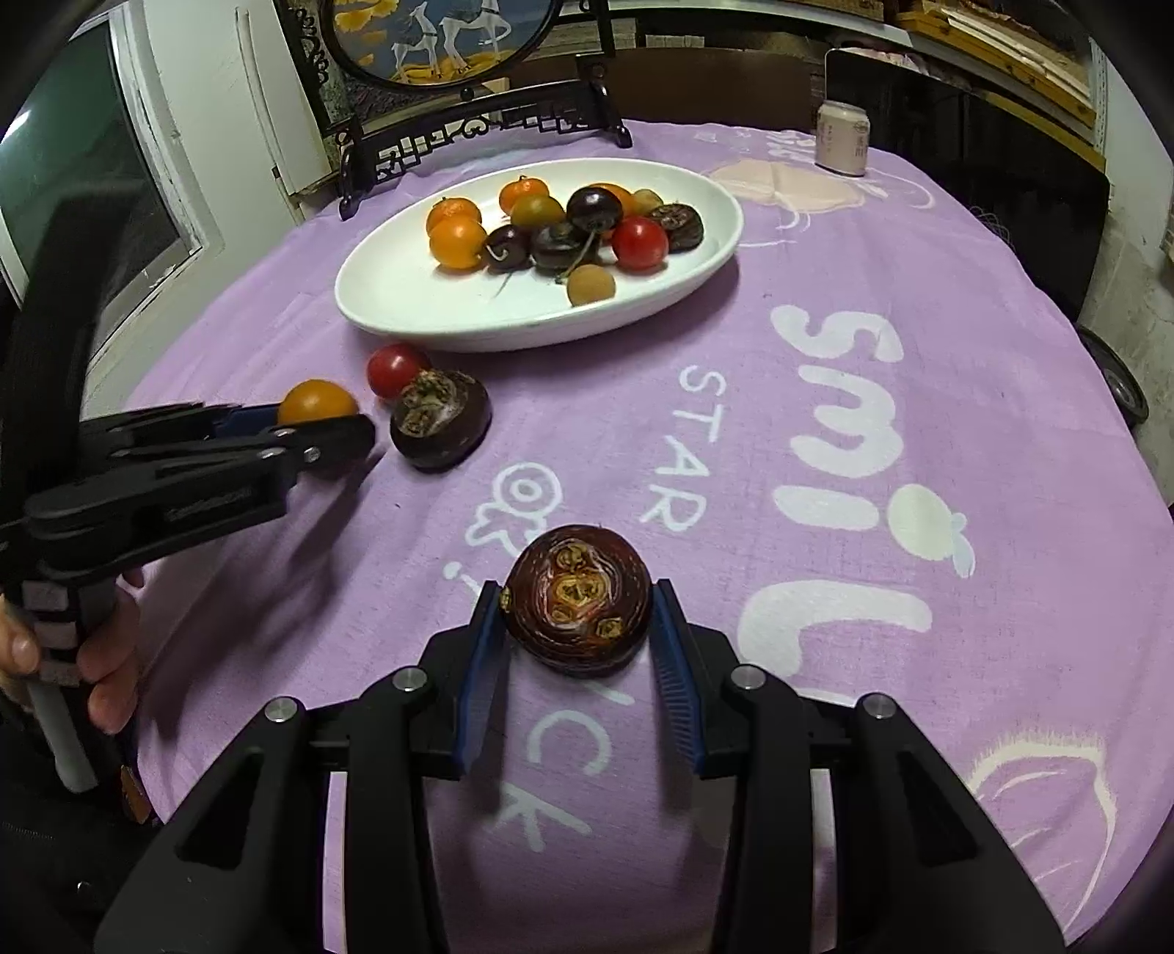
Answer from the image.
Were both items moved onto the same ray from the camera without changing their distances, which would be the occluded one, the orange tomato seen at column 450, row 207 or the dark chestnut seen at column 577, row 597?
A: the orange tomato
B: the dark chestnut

A

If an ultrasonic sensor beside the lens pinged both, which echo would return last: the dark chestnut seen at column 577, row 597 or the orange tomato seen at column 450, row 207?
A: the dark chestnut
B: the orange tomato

B

